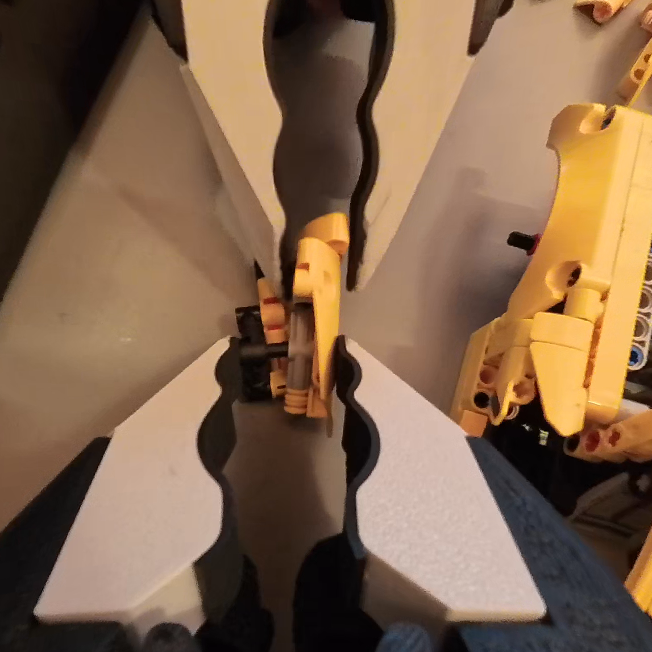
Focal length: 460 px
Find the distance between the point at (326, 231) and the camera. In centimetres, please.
13.5 centimetres

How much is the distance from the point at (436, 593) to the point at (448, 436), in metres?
0.037 metres

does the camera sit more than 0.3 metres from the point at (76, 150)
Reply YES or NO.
NO

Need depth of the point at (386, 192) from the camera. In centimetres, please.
13.1 centimetres

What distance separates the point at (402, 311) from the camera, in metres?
0.169 metres

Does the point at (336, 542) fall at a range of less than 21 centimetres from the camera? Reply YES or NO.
YES

